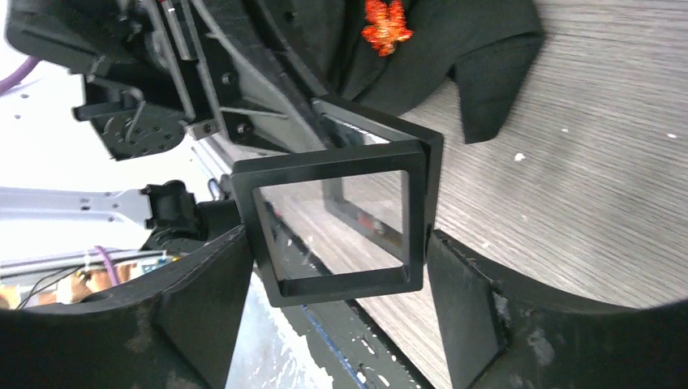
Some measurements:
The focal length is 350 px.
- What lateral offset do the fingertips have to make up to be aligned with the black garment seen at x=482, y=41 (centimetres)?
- 8 cm to the right
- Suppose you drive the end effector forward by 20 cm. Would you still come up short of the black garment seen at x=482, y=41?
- no
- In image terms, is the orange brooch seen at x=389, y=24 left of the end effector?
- no
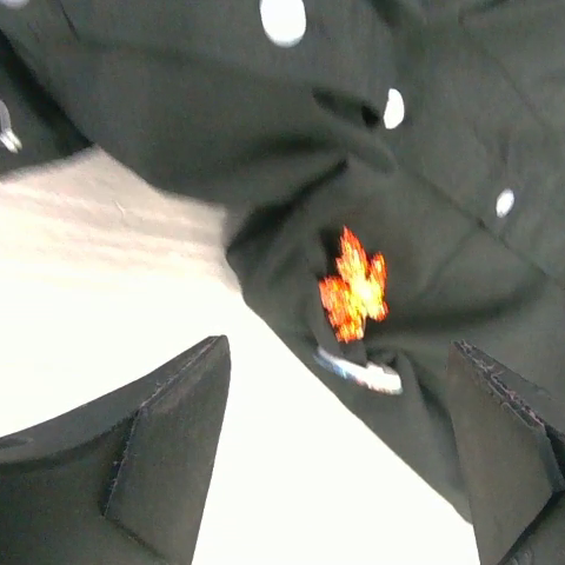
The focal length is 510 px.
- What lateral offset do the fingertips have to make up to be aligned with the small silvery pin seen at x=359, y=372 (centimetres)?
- 1 cm to the right
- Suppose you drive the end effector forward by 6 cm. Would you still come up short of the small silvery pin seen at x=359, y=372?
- no
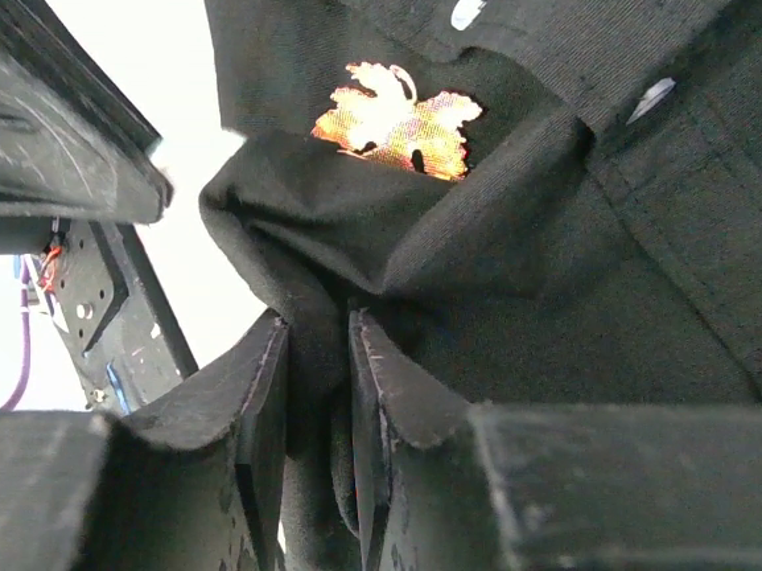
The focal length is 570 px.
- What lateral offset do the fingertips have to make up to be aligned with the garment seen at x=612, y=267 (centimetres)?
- 7 cm to the right
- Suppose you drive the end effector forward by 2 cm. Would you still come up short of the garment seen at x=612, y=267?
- no
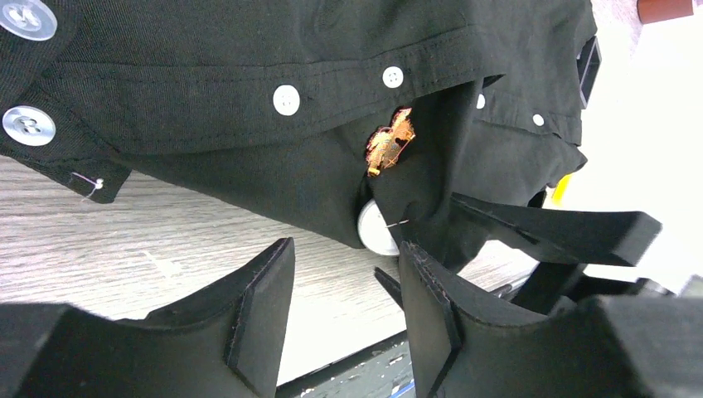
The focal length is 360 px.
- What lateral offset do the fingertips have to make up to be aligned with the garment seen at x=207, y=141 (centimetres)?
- 5 cm to the left
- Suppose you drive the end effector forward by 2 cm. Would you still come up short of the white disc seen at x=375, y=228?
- yes
